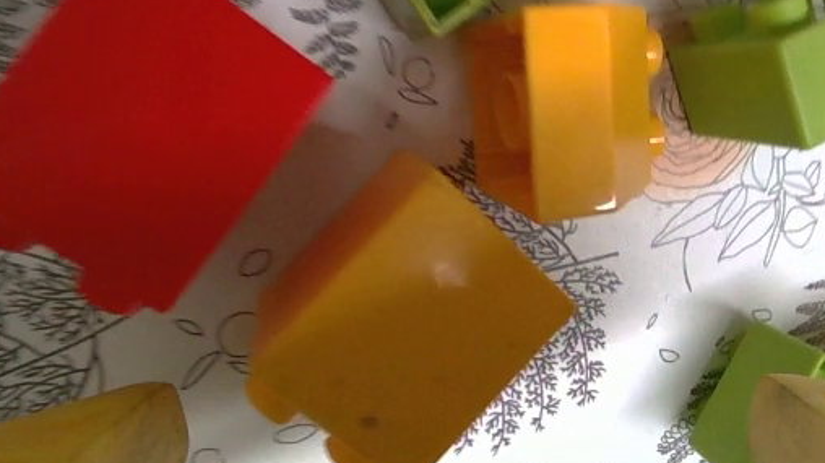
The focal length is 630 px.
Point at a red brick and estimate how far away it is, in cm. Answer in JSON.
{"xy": [132, 119], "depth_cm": 7.7}
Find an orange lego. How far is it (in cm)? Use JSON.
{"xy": [408, 330], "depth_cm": 9.0}
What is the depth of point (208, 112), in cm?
7.9
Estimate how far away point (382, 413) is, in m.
0.091
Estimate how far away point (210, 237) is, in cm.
8.1
